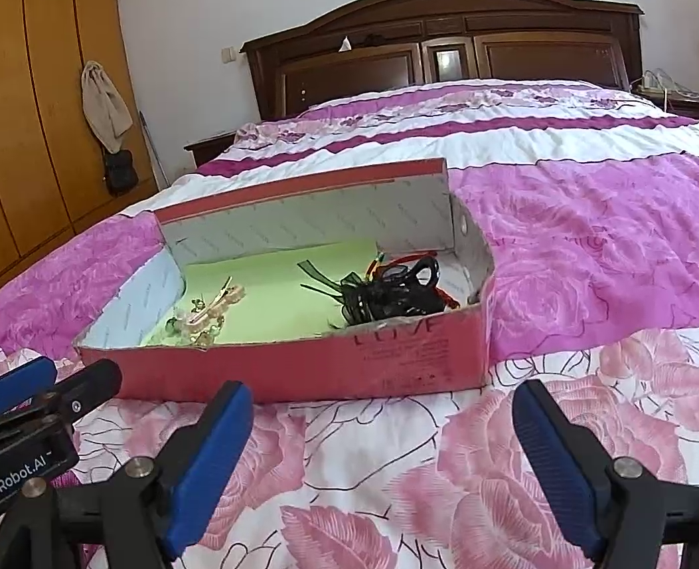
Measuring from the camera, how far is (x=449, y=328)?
187mm

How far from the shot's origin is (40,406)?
12.1cm

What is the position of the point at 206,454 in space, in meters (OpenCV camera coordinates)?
(-0.032, 0.037, 0.081)

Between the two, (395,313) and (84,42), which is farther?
(84,42)

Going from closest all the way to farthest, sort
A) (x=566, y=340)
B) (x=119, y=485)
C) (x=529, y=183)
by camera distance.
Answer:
(x=119, y=485) → (x=566, y=340) → (x=529, y=183)

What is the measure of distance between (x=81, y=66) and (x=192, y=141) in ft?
2.85

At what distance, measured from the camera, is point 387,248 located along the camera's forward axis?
1.142ft

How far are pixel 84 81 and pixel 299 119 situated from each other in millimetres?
1390

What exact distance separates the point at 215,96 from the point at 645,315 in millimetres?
2382

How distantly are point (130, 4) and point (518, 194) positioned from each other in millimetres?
2716

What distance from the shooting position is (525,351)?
8.42 inches

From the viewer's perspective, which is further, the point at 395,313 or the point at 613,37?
the point at 613,37

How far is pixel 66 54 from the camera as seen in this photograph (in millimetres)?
1567

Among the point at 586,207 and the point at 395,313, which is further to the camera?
the point at 586,207

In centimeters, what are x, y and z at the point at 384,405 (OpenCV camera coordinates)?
(1.8, 6.4, 20.8)

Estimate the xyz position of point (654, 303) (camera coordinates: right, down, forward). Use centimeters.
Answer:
(19.0, 1.3, 20.4)

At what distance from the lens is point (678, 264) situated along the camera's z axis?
22.8 centimetres

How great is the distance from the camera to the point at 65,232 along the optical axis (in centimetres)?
176.2

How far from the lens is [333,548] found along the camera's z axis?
14.1 centimetres

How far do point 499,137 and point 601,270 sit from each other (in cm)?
54.5

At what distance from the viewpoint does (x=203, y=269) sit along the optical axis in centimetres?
37.8

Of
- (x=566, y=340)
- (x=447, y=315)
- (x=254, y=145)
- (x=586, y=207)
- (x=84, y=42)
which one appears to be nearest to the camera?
(x=447, y=315)

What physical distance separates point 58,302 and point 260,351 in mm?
389
